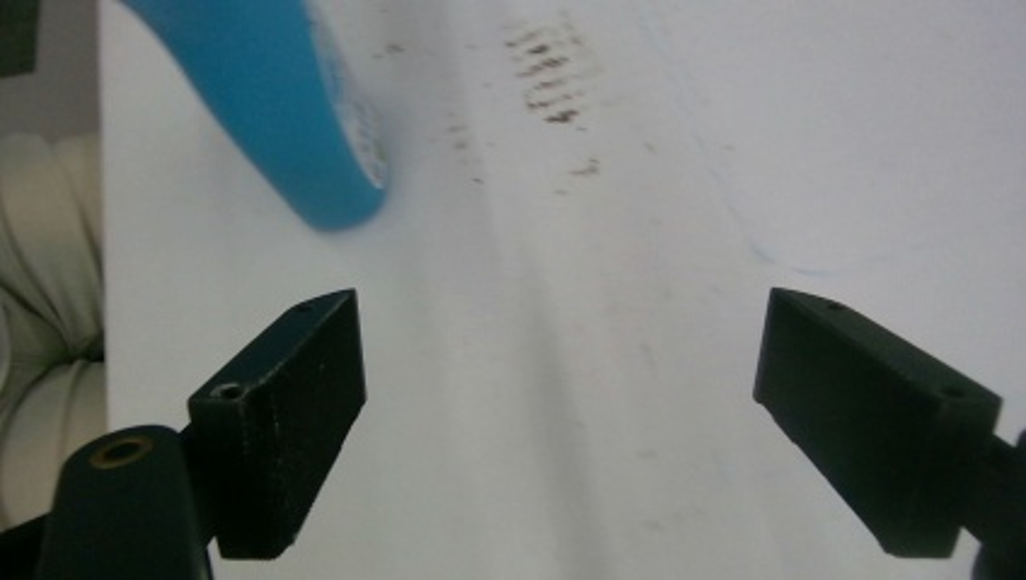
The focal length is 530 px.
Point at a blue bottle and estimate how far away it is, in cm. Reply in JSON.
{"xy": [255, 51], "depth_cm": 15.5}
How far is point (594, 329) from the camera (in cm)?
23.5
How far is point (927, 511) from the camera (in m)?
0.068
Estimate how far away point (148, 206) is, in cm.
26.5
